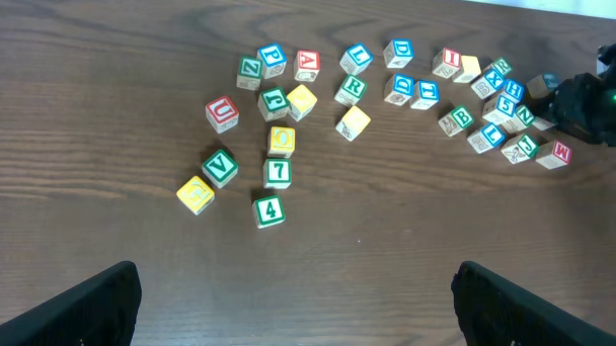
- Is the statement 'the wooden block at (196, 194) is to the left of the gripper, as the camera sees it' true or false?
= true
- From the camera's view, which side of the wooden block at (196, 194), right or left, is farther from the gripper?
= left
